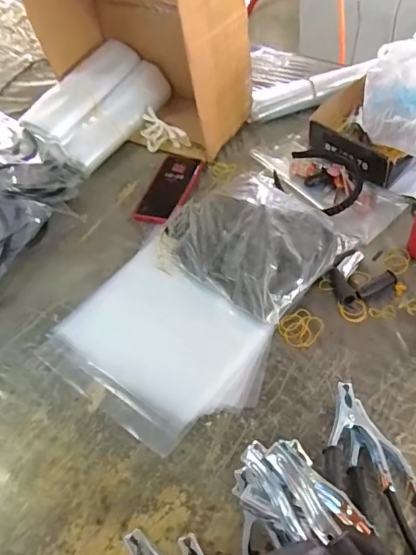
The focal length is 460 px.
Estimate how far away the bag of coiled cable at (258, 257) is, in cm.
71.5
